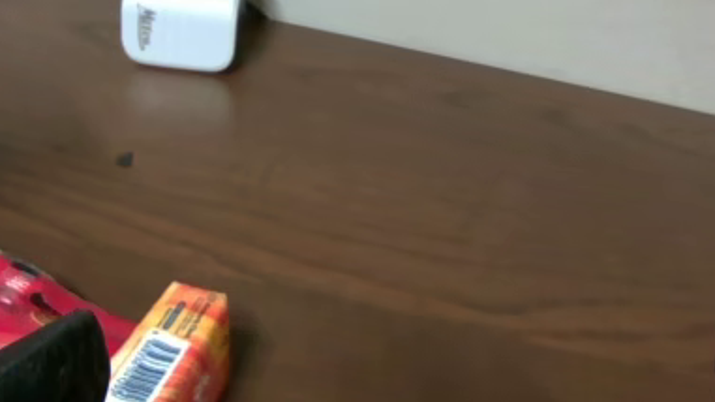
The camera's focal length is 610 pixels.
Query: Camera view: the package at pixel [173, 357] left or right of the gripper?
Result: Left
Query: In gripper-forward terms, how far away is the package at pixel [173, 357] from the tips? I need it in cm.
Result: 9.0 centimeters
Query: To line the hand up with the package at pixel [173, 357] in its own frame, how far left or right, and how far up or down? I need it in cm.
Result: Left 8.2 centimeters and down 8.7 centimeters
